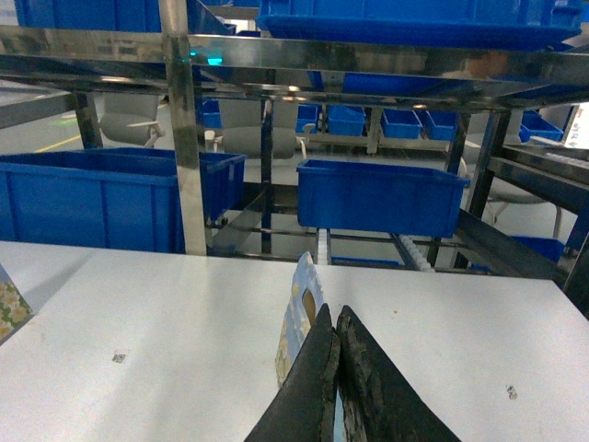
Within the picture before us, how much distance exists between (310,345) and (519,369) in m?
0.478

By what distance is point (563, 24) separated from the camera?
45.4 cm

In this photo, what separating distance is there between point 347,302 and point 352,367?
1.577ft

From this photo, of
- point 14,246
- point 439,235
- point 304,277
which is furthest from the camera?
point 439,235

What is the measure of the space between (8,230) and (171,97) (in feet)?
1.591

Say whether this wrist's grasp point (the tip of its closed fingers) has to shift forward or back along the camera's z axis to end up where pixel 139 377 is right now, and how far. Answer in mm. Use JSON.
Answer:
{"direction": "forward", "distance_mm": 314}

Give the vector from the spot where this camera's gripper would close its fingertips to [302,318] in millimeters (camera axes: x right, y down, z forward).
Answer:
(-8, 58, 230)

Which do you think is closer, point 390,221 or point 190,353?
point 190,353

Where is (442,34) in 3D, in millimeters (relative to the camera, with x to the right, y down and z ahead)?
(183, -252, 474)

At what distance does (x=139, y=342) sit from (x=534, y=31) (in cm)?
62.7

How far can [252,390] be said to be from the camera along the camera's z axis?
406 millimetres

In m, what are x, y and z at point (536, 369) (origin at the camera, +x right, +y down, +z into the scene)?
(0.289, 0.175, 0.449)

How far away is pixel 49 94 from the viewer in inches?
43.85

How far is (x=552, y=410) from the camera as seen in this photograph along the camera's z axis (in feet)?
1.310

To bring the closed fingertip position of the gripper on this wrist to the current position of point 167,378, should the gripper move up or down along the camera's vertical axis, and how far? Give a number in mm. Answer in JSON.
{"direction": "down", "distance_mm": 148}

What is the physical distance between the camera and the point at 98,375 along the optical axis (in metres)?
0.415

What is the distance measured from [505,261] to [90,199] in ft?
2.944

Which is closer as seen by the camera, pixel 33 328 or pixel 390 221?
pixel 33 328

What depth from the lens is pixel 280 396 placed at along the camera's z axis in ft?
0.223

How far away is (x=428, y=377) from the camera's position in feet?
1.422

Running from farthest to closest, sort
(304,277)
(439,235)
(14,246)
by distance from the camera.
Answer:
(439,235) > (14,246) > (304,277)

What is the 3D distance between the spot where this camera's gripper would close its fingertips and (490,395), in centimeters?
40.9

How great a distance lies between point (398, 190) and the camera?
98.4cm

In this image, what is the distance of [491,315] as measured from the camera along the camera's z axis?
540mm

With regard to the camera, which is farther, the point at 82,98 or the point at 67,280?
the point at 82,98

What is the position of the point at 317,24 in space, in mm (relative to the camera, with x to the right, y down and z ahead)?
(21, -266, 475)

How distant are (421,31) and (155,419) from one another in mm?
552
